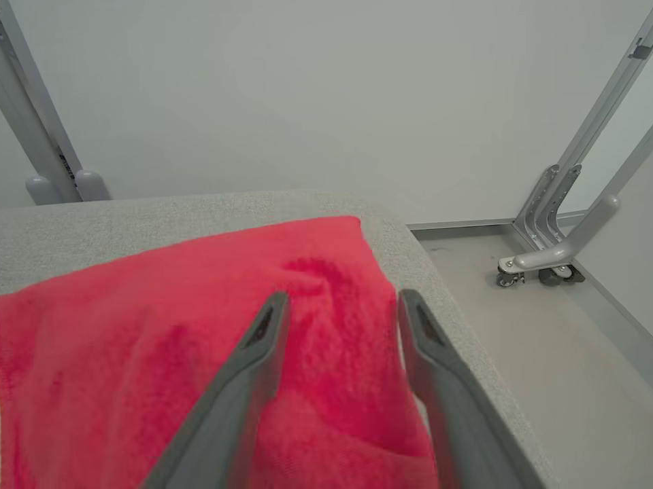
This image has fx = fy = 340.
- Determine the distance from the point at 10,158 to the point at 143,120. [millimeters]
= 209
- Looking at this photo, would you say the point at 17,265 is nearer to the camera than the point at 281,116?
= Yes
- distance from camera to the point at 369,155? [millimeters]
= 651
- What distance separates the point at 10,158 from the camera? [millimeters]
= 513
- What is the distance between the camera and the point at 352,123? [millimeters]
= 596
- Is it more than 900 mm from the camera to the point at 360,86?
= No
